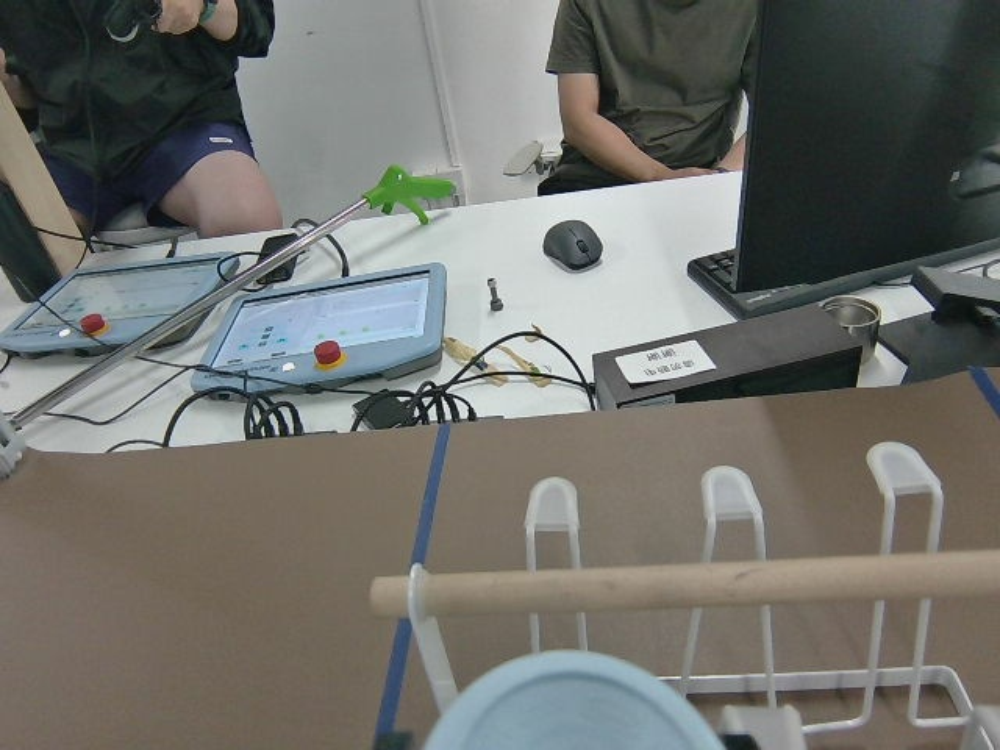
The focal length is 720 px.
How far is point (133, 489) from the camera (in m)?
0.576
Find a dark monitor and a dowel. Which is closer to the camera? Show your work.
Dark monitor: pixel (872, 172), depth ≈ 55.7 cm
Dowel: pixel (946, 574), depth ≈ 21.2 cm
Depths: 21.2 < 55.7
Closer: dowel
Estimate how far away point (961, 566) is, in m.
0.212
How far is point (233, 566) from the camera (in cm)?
49.5
